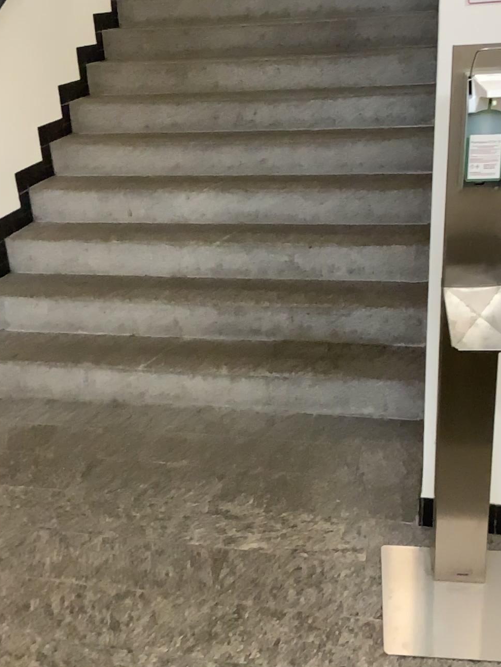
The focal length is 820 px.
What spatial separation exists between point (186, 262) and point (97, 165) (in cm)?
91

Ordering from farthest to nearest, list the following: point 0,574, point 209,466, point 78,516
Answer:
point 209,466
point 78,516
point 0,574

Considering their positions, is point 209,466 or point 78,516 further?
point 209,466

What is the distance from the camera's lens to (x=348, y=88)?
13.8 feet

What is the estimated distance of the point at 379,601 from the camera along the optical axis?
2126mm

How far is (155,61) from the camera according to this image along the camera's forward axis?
15.6 ft

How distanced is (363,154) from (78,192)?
1.38 metres

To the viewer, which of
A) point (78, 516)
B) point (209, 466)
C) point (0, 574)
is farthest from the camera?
point (209, 466)

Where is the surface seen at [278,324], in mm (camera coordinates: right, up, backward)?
(112, 38, -3262)

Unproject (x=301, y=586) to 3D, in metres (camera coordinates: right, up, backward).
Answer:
(0.14, -0.67, -2.20)

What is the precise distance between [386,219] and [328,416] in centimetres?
101

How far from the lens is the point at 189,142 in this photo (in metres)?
4.15

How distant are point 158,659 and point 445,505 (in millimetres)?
865

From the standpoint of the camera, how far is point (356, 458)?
276cm

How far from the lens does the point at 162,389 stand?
3165 millimetres

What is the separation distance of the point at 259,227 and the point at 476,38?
1878 mm

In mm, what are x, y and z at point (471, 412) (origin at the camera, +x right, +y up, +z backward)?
(552, -197, -2070)

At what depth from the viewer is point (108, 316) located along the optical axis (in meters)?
3.40

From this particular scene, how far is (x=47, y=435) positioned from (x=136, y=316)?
642mm

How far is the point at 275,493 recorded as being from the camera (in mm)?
2595

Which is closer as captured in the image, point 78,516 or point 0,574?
point 0,574

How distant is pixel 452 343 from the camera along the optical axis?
1.96 m
